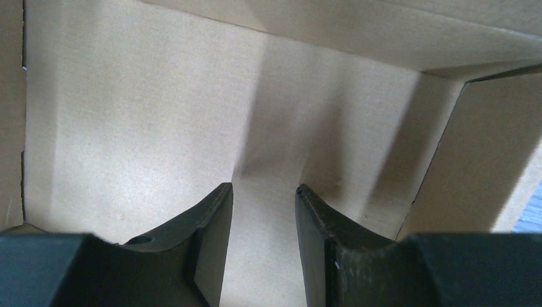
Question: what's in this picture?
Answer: Two dark gripper fingers reach into a plain brown cardboard box with shadows across its bottom, and a bit of blue shows at the right edge.

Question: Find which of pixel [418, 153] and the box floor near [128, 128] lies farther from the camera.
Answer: box floor near [128, 128]

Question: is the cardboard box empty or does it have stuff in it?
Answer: The part of the box in view is empty.

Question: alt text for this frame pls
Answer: Wrist camera view of dark gripper fingers over the bare inside of a cardboard box.

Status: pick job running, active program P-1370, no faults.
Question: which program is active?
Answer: P-1370

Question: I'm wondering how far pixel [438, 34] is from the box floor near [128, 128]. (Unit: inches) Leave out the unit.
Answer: 6.4

